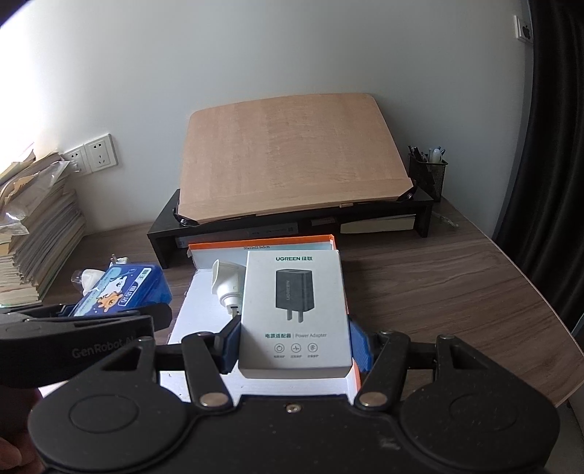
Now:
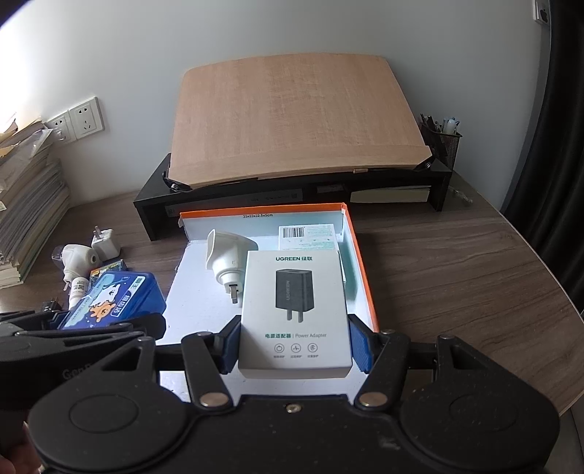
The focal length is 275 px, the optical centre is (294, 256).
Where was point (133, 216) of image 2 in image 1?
[146, 246]
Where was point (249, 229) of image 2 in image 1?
hidden
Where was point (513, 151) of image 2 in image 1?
[503, 173]
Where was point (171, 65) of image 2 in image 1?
[178, 107]
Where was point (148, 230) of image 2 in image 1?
[159, 260]
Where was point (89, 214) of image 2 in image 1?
[105, 242]
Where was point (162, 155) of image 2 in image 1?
[171, 191]
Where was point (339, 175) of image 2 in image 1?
[327, 210]
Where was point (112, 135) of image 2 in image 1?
[125, 170]
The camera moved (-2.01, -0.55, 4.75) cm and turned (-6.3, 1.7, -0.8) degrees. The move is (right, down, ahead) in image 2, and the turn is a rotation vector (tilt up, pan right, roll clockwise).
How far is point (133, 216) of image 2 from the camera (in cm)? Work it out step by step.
Same point in image 1: (146, 246)
Lens distortion: too large to triangulate
Depth ≈ 45.6 cm
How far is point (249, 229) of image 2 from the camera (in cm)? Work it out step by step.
Same point in image 1: hidden, so can't triangulate
Depth ≈ 36.5 cm
